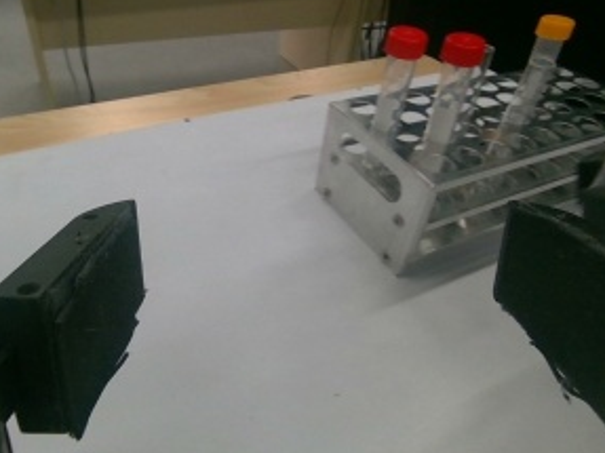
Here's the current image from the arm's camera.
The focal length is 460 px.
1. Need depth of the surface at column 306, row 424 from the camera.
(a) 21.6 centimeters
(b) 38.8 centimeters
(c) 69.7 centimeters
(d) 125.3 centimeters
(a) 21.6 centimeters
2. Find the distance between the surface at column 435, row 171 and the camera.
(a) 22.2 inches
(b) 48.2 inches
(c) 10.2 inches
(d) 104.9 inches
(c) 10.2 inches
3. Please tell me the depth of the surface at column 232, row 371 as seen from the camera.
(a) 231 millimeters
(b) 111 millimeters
(a) 231 millimeters
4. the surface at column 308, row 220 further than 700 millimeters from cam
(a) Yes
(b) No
(b) No
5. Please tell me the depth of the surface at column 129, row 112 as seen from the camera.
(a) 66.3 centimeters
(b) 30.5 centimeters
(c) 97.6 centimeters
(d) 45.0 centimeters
(d) 45.0 centimeters
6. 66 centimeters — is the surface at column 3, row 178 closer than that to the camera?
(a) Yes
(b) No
(a) Yes
